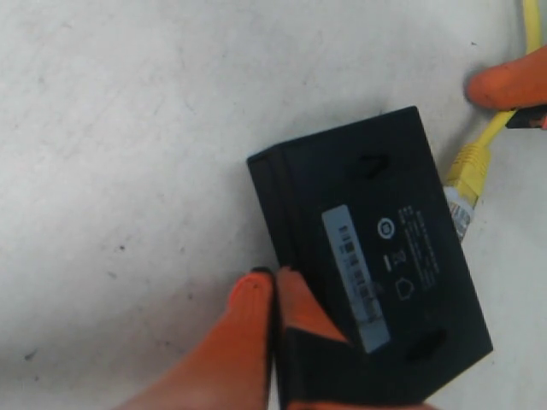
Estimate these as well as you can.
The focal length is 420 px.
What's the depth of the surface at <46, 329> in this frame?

Estimated at 10.1 centimeters.

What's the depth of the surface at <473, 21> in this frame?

Estimated at 18.4 centimeters.

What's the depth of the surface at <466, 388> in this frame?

Estimated at 15.5 centimeters.

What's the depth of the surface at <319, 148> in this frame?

Estimated at 10.8 centimeters.

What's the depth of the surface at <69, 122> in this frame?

Estimated at 11.0 centimeters.

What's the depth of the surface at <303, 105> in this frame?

Estimated at 14.1 centimeters.

